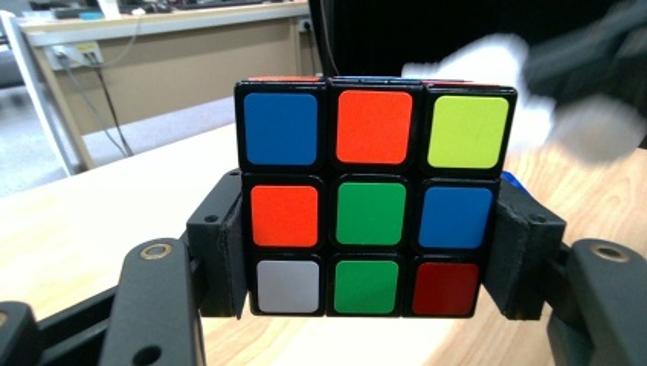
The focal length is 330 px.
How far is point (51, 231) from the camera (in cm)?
31.5
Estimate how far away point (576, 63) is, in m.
0.14
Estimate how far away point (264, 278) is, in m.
0.09
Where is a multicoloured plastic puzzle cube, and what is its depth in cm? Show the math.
Position in the image: (370, 197)
Endpoints: (243, 197), (496, 197)
Span in the image = 496 - 243 = 253 px
Actual span: about 6.2 cm
Depth = focal length * actual span / span in the image = 330 * 6.2 / 253 = 8.1 cm
